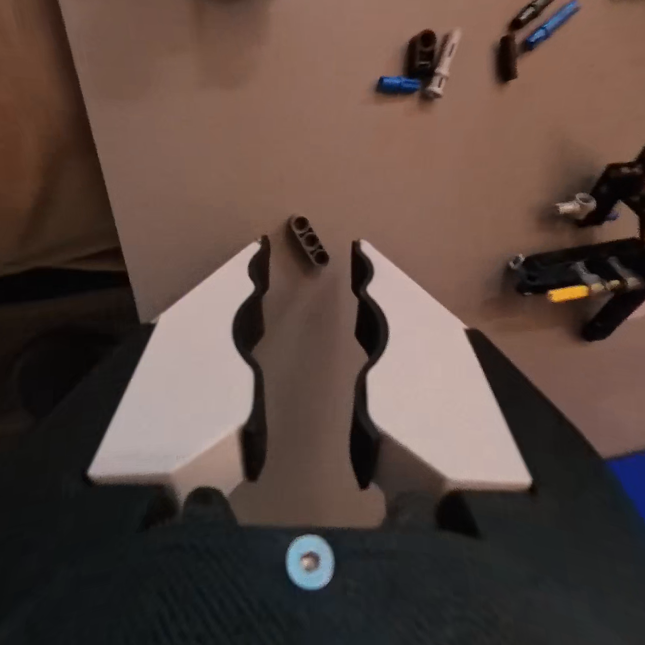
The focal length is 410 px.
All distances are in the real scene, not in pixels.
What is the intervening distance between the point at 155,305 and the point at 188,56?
0.305 feet

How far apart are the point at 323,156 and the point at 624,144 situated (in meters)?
0.135

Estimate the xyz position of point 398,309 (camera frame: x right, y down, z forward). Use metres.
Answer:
(0.018, -0.004, 0.099)

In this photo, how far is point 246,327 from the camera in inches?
3.93

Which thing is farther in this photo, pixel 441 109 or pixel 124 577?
pixel 441 109

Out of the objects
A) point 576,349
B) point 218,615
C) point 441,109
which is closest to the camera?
point 218,615

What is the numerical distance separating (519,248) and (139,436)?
0.571 feet

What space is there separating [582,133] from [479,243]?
63mm

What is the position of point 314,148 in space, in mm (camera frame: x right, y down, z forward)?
(-3, -68, 152)

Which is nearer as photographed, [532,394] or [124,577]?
[124,577]

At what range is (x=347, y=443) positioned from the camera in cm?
20.5

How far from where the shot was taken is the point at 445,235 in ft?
0.576

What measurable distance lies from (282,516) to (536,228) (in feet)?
0.597

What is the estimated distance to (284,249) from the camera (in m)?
0.164

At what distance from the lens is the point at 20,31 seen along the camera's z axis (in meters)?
0.165

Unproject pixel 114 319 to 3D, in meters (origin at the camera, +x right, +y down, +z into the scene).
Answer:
(-0.427, -0.013, 0.832)

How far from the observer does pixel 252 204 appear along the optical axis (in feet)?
0.508

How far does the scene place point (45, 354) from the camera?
0.807m

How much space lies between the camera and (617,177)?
0.160 meters

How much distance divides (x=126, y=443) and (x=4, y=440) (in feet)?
3.522

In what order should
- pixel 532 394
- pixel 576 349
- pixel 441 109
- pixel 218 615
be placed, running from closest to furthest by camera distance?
pixel 218 615 → pixel 532 394 → pixel 441 109 → pixel 576 349

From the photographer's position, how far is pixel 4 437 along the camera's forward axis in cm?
89.2
